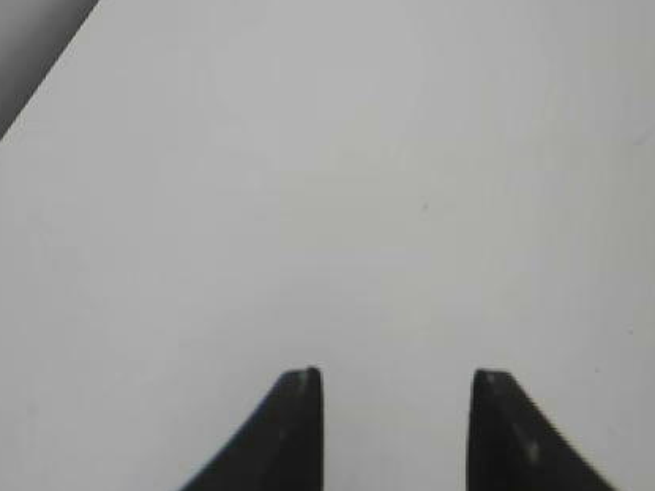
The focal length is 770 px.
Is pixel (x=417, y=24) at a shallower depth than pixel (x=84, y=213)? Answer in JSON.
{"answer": false}
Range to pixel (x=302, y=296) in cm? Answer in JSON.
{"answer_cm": 40.2}
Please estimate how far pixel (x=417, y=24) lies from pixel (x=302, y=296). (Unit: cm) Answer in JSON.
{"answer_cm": 26.0}
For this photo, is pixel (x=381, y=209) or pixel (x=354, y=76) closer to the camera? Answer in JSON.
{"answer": "pixel (x=381, y=209)"}
